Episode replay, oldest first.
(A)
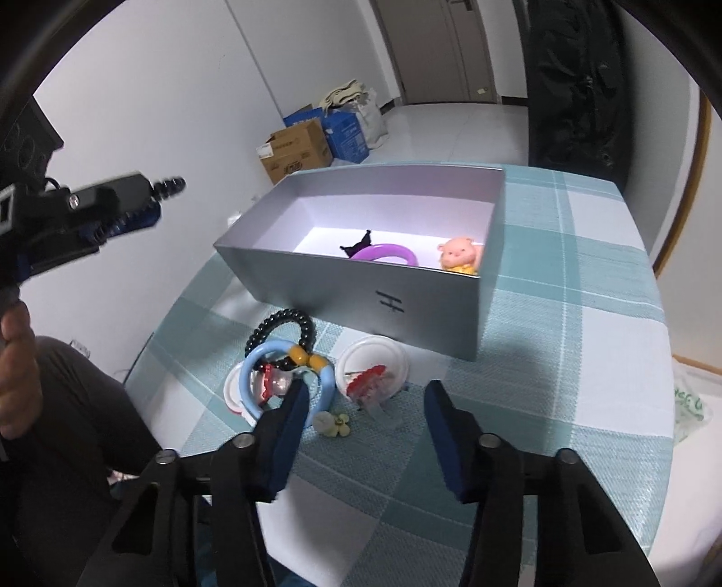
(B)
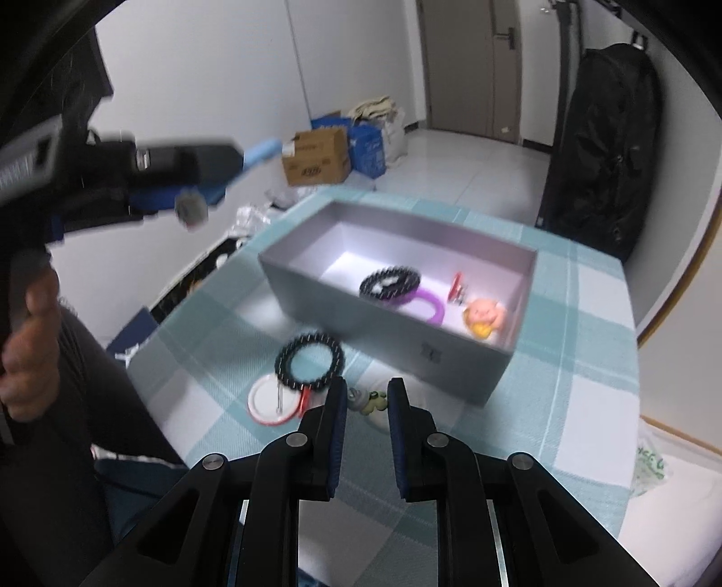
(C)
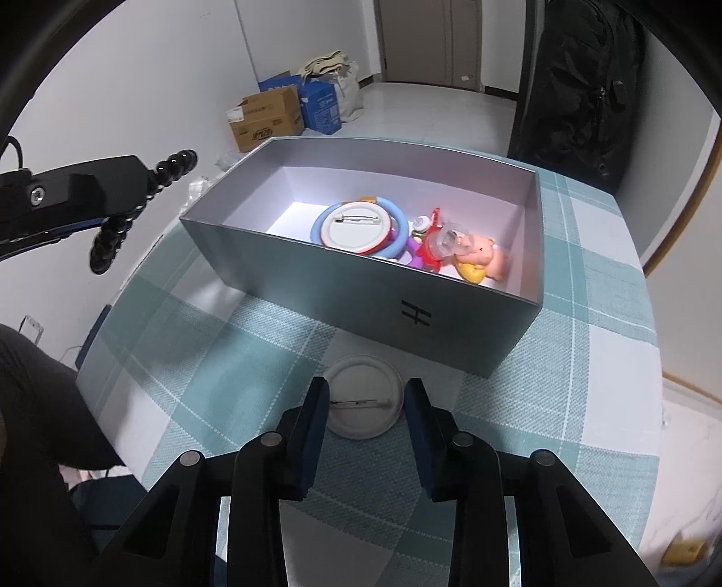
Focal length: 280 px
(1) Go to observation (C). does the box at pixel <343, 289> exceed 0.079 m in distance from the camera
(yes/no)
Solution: Yes
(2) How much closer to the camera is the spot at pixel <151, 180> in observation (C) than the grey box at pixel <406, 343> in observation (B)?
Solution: 0.097 m
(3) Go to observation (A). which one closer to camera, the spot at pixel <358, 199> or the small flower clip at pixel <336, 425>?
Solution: The small flower clip at pixel <336, 425>
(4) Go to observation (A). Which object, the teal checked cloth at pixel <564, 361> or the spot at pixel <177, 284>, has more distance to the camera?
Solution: The spot at pixel <177, 284>
